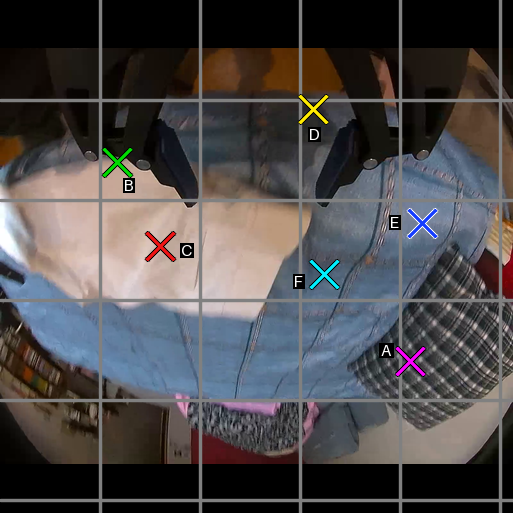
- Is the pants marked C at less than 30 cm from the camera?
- Yep
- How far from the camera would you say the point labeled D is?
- 12.5 cm
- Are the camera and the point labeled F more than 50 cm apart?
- Nope
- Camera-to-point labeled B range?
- 13.7 cm
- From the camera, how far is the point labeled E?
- 16.9 cm
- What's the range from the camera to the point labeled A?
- 26.3 cm
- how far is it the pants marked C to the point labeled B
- 10.1 cm
